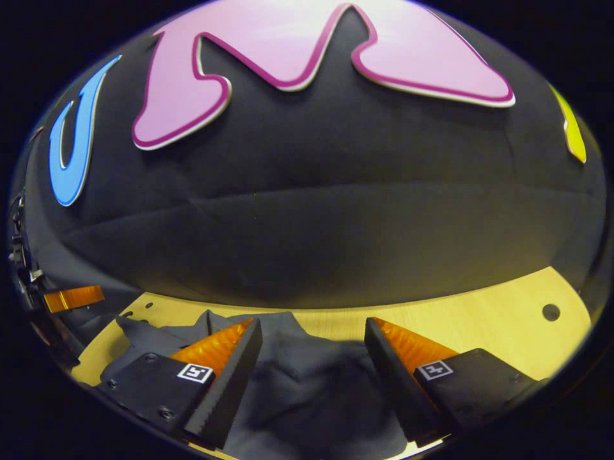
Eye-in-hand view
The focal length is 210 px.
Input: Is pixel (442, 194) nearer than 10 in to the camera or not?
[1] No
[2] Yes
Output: [2]
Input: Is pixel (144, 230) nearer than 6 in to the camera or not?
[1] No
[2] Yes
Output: [1]
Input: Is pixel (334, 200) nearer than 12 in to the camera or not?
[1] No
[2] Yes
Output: [2]
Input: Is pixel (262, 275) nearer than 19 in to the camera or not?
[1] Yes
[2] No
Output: [1]
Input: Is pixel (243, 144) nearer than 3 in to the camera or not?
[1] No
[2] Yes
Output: [1]
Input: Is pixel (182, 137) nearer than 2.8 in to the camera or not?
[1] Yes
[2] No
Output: [2]
